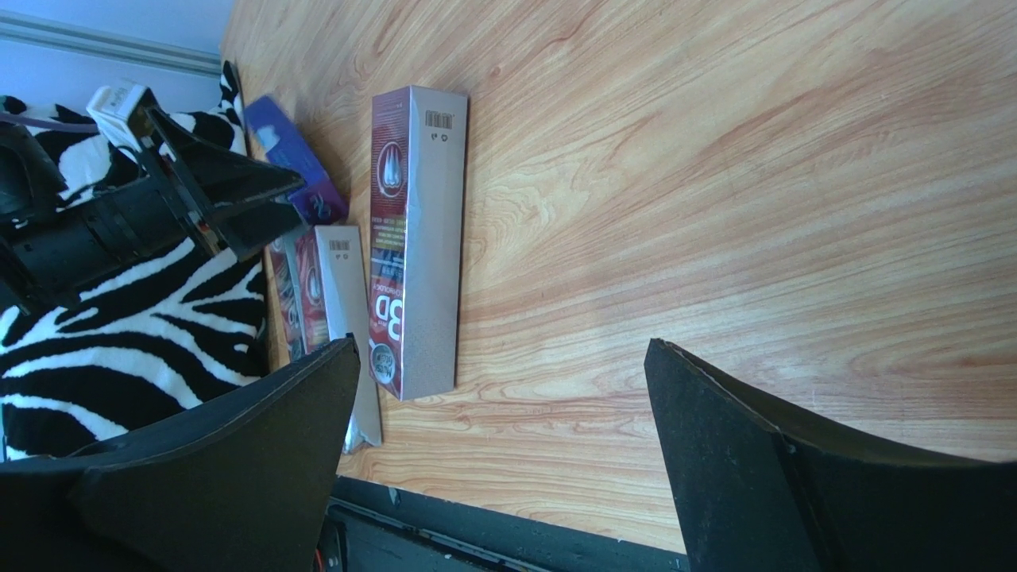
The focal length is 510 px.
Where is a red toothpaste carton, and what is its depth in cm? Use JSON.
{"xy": [418, 125], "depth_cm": 30.1}
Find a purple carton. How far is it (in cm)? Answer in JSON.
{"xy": [319, 203], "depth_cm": 47.4}
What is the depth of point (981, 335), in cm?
14.1
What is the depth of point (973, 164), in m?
0.141
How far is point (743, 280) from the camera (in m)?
0.193
